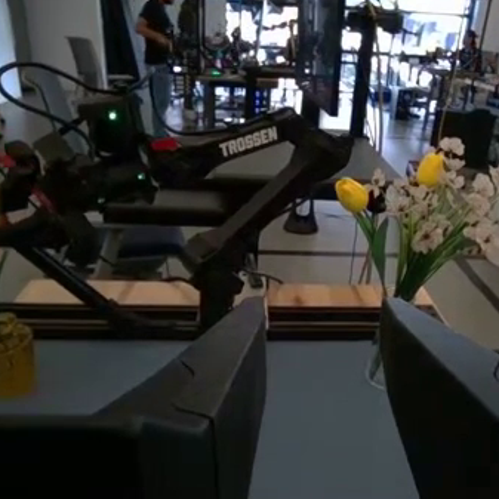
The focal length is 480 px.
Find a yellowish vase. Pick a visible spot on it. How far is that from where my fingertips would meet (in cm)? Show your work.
Where the fingertips would meet: pixel (327, 315), depth ≈ 10.9 cm
Yellowish vase: pixel (2, 345), depth ≈ 61.1 cm
Forward = object depth - fingertip depth = 61.1 - 10.9 = 50.2 cm
Right of the fingertips ≈ -36.8 cm
Down from the fingertips ≈ 12.5 cm
Straight-line distance = √(forward² + right² + down²) = √(50.2² + (-36.8)² + 12.5²) = 63.5 cm
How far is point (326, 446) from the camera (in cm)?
58.5
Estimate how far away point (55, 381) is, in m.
0.663
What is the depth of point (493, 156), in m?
4.660
